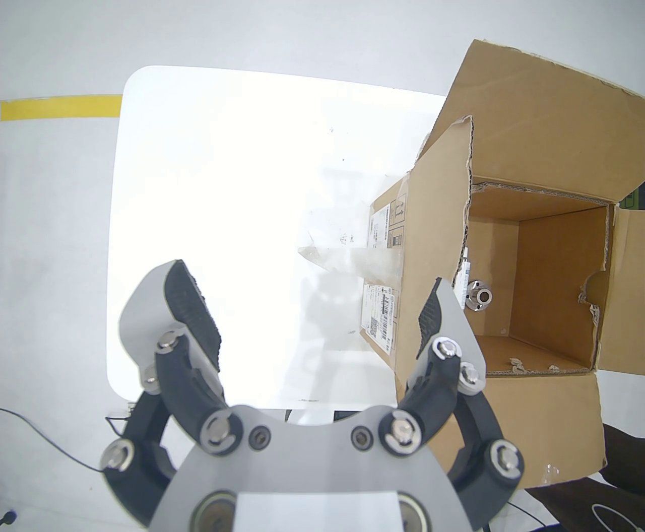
### What is the distance between the camera and the surface at [470, 250]? Answer in cm. Return JSON.
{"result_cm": 42.9}

### Report the depth value at the surface at [430, 250]. Answer in cm. Return JSON.
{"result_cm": 16.8}

### Let me know the depth of the surface at [277, 50]. Answer in cm. Return JSON.
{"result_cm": 98.7}

### I'm wondering how far the surface at [516, 272] is from the surface at [470, 250]. Answer in cm. Return JSON.
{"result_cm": 10.2}

### what is distance of the surface at [516, 272] to the camera
Answer in cm. Return JSON.
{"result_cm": 43.2}

